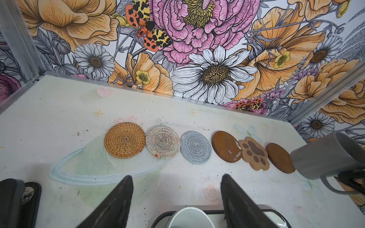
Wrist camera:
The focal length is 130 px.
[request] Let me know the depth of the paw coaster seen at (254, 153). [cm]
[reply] 46.2 centimetres
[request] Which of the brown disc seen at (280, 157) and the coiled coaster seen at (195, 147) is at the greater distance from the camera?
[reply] the brown disc
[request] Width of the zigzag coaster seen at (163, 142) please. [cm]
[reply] 10.4 centimetres
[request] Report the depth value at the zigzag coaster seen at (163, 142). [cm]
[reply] 38.5 centimetres
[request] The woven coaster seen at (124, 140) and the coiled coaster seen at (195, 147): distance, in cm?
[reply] 21.2 centimetres
